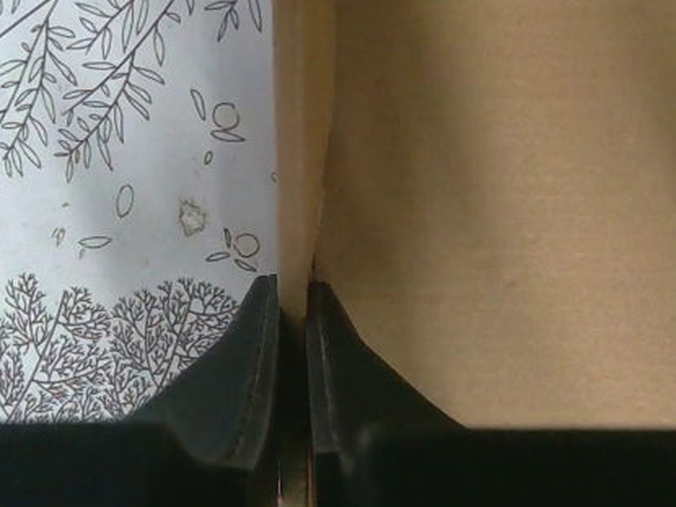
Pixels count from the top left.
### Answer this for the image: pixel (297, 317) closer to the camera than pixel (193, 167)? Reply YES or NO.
YES

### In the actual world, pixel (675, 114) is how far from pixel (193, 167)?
around 0.100 m

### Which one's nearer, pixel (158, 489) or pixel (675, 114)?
pixel (158, 489)

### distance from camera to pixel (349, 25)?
around 0.141 m

